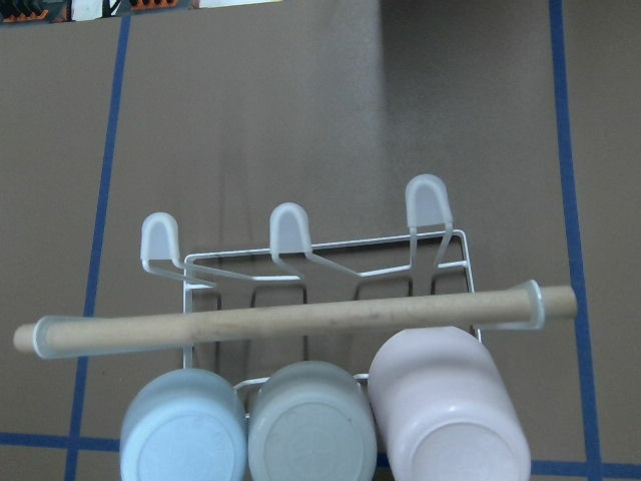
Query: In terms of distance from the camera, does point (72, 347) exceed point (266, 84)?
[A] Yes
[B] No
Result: B
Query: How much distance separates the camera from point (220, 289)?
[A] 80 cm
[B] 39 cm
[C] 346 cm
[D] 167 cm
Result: B
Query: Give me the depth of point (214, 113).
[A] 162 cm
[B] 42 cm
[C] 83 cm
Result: B
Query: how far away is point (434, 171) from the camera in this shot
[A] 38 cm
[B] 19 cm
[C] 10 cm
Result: A
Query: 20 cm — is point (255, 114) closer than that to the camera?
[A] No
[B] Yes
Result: A
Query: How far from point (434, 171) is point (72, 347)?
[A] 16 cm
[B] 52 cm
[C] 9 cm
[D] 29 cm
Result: D
